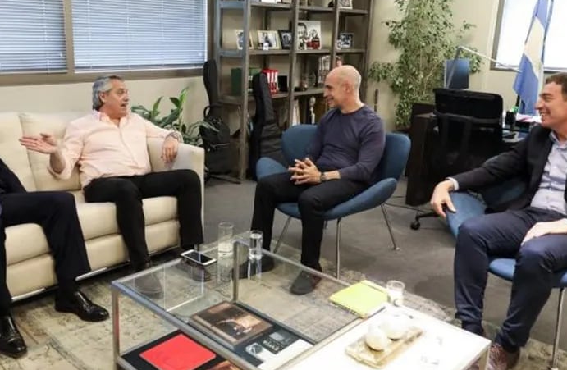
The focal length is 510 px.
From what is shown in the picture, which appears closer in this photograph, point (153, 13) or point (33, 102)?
point (33, 102)

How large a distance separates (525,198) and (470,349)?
3.51 feet

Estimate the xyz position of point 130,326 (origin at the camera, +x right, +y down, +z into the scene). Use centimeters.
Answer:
(-68, 62, 221)

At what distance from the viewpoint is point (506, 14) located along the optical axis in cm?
564

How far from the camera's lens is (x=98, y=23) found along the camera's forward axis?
370 centimetres

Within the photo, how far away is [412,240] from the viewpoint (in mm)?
3421

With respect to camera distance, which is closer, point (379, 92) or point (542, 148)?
point (542, 148)

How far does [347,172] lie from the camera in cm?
270

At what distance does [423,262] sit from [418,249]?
202 mm

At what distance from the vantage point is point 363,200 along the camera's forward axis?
8.53ft

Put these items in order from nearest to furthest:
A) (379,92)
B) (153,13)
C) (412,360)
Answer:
(412,360) < (153,13) < (379,92)

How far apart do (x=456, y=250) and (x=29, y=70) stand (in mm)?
2906

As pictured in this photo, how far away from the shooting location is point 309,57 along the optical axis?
5456 millimetres

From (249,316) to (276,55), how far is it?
3.66 m

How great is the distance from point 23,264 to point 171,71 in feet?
8.10

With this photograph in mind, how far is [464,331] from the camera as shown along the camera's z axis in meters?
1.67

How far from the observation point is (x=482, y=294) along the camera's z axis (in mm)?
2147

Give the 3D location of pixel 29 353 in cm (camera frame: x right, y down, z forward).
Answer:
(-101, 67, 197)

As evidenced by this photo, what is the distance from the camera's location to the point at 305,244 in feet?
8.67

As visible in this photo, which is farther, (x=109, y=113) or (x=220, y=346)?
(x=109, y=113)

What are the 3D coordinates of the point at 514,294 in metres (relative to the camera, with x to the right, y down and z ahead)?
(0.87, 0.41, 2.01)

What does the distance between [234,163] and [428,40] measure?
8.49ft

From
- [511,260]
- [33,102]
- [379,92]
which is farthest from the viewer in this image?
[379,92]
